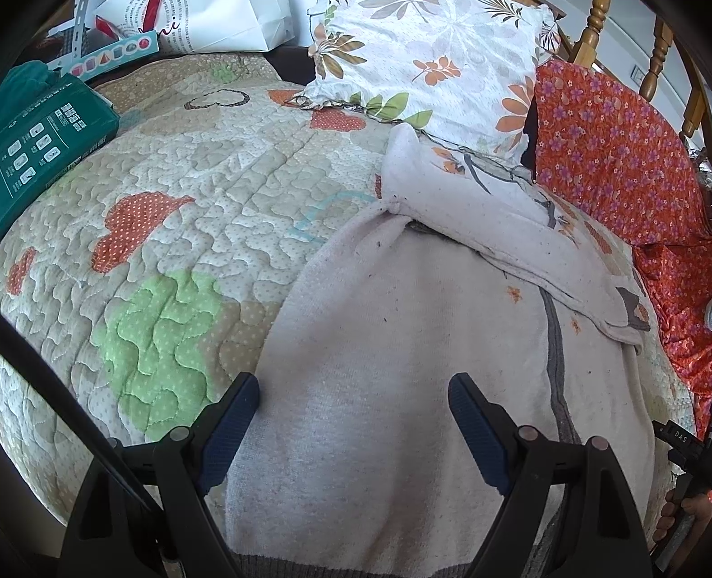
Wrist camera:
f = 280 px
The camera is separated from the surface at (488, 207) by 11.0 inches.
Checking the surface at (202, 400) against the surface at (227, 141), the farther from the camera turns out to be the surface at (227, 141).
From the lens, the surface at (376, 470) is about 4.3 inches away.
